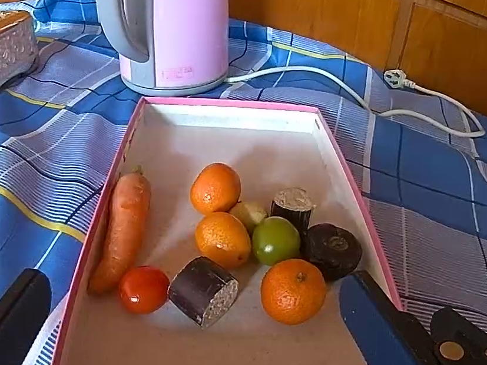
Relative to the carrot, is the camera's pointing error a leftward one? no
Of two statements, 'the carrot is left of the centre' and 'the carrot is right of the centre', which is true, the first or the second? the first
